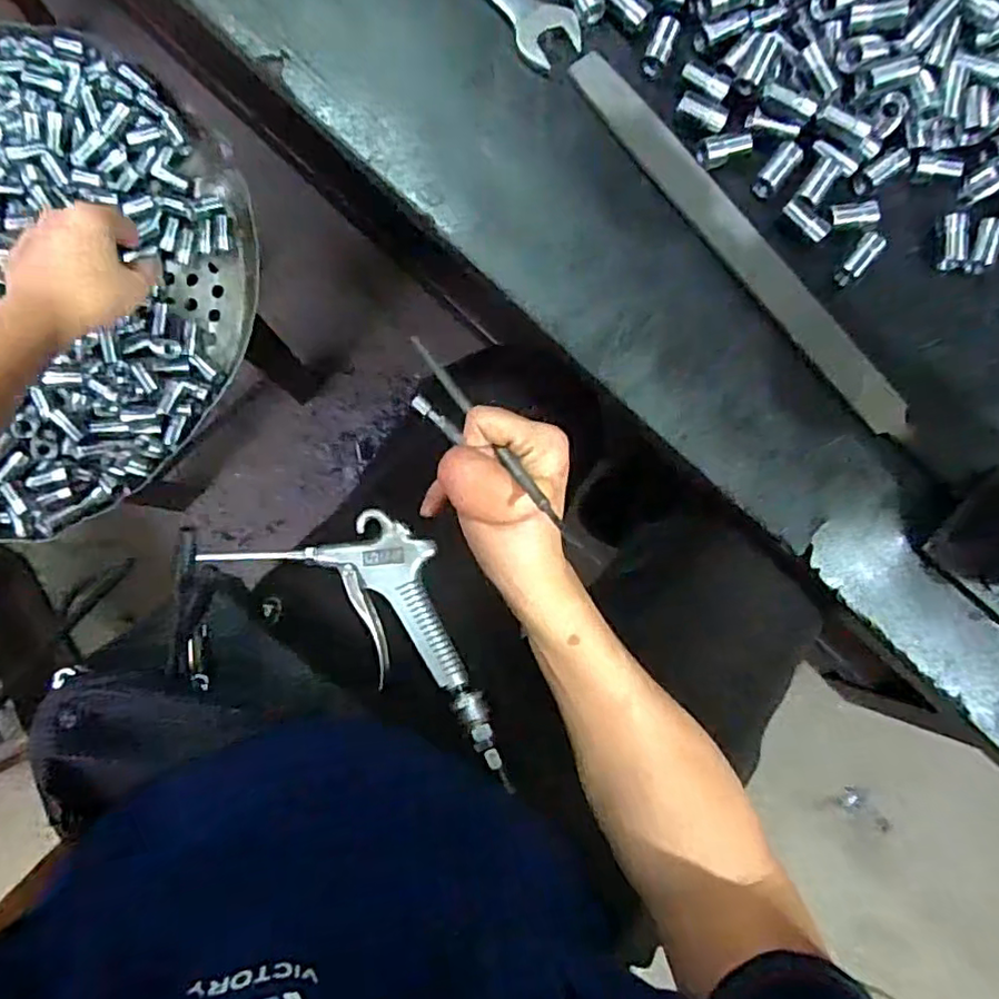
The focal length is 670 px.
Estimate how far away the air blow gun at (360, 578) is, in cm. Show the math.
Edges: (193, 556), (511, 787)
True size ~ 25.1 cm
Apparent size = sqrt((511 - 193)**2 + (787 - 556)**2) = 393 px
Distance from the camera = focal length * true size / apparent size = 670 * 25.1 / 393 = 42.8 cm
